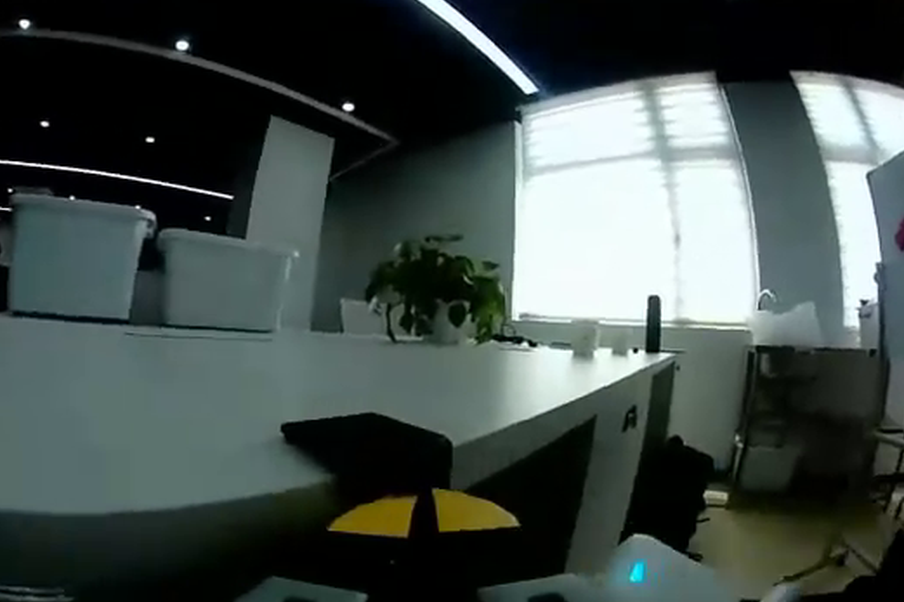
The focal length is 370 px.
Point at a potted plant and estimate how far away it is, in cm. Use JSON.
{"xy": [443, 290], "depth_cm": 99.9}
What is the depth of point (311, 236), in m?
3.148
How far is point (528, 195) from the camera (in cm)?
261.5
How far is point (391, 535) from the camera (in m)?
0.078
